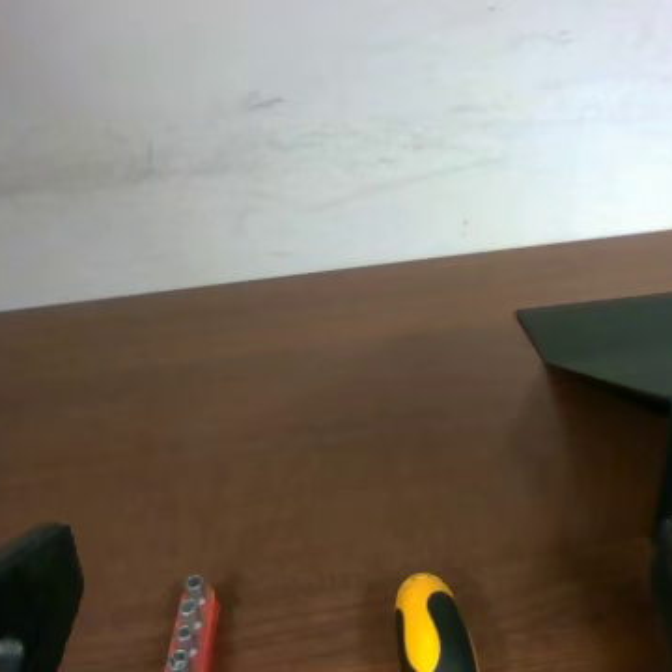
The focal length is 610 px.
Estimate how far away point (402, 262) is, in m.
0.644
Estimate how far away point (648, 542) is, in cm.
30.2
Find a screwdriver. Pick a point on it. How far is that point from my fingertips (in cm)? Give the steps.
Where the fingertips would meet: at (363, 552), depth ≈ 9.5 cm
Screwdriver: at (432, 628), depth ≈ 23.9 cm
Ahead = object depth − fingertip depth = 23.9 − 9.5 = 14.4 cm
Right of the fingertips ≈ 2.5 cm
Down from the fingertips ≈ 8.1 cm
Distance = √(ahead² + right² + down²) = √(14.4² + 2.5² + 8.1²) = 16.7 cm
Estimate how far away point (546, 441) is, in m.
0.377
